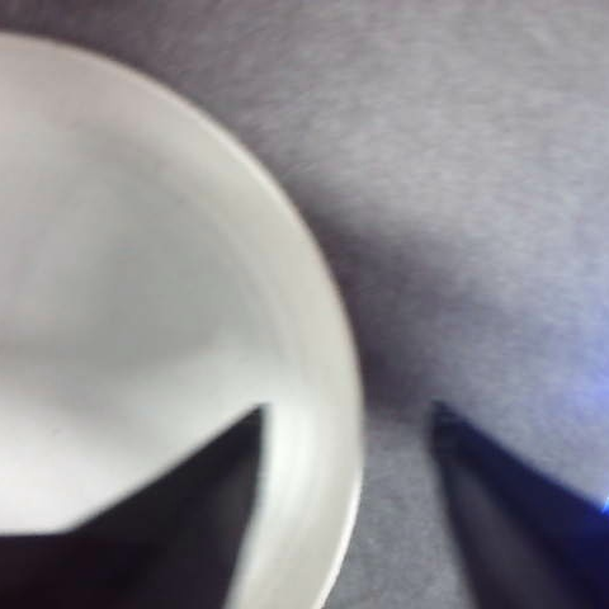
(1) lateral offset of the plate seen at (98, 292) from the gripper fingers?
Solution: left: 7.2 cm
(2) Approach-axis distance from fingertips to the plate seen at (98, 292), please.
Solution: 4.3 cm
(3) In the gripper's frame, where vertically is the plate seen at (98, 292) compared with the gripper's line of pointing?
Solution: up: 1.7 cm
